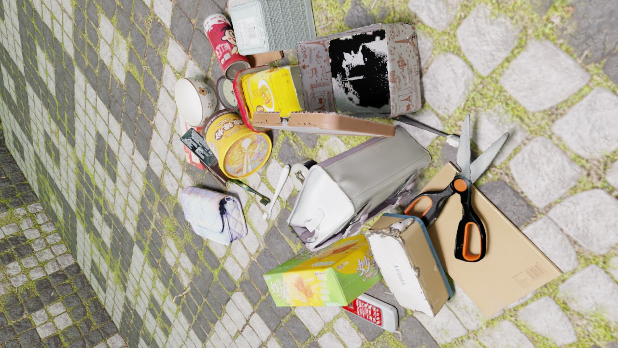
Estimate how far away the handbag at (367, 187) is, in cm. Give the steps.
Edge pixels: (292, 229), (418, 143)
Physical span ~ 23.0 cm
Span in the image = sqrt((418 - 292)**2 + (229 - 143)**2) = 153 px
Focal length ~ 440 px
Distance = focal length * physical span / span in the image = 440 * 23.0 / 153 = 66.1 cm
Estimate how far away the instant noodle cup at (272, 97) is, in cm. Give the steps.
Edge pixels: (234, 93), (303, 94)
Physical span ~ 12.3 cm
Span in the image = sqrt((303 - 234)**2 + (94 - 93)**2) = 69 px
Distance = focal length * physical span / span in the image = 440 * 12.3 / 69 = 78.4 cm
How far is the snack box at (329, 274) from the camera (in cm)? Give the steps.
Edge pixels: (273, 301), (374, 258)
Physical span ~ 20.0 cm
Span in the image = sqrt((374 - 273)**2 + (301 - 258)**2) = 110 px
Distance = focal length * physical span / span in the image = 440 * 20.0 / 110 = 80.0 cm
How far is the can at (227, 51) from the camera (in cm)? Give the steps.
Edge pixels: (210, 15), (238, 72)
Physical span ~ 12.4 cm
Span in the image = sqrt((238 - 210)**2 + (72 - 15)**2) = 64 px
Distance = focal length * physical span / span in the image = 440 * 12.4 / 64 = 85.2 cm
